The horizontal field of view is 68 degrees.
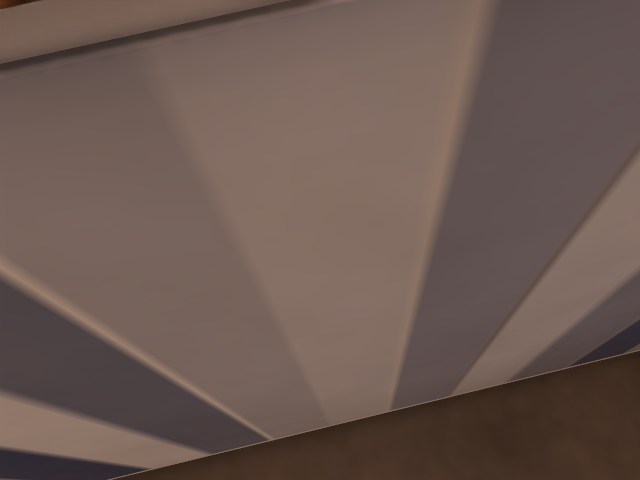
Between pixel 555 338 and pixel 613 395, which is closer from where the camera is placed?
pixel 555 338

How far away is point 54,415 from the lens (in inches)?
19.19

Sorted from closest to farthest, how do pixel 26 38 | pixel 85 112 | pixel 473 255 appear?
pixel 26 38
pixel 85 112
pixel 473 255

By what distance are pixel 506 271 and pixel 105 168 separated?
330 millimetres

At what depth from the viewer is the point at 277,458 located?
3.173ft

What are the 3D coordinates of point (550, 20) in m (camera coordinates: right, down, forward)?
(0.088, -0.084, 0.183)

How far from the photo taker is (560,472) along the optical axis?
0.911 metres

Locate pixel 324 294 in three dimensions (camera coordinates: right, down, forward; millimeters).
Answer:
(3, 42, 366)

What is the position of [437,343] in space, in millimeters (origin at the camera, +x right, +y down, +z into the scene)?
(140, 123, 569)

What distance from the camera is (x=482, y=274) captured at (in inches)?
15.83

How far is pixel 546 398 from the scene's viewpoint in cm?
97.6

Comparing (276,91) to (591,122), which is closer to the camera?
(276,91)

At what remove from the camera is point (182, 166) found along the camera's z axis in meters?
0.209

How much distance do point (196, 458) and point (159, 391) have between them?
566 mm

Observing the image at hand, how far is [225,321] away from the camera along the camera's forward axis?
1.215 feet

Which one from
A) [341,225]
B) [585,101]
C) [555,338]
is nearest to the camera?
[585,101]

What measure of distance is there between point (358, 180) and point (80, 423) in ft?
1.548

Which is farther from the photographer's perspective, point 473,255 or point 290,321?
point 290,321

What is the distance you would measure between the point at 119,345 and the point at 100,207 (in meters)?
0.182

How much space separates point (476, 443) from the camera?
0.948 m

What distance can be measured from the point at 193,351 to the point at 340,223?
20.9 centimetres

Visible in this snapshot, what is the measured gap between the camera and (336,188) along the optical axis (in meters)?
0.248

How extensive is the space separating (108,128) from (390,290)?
262 millimetres
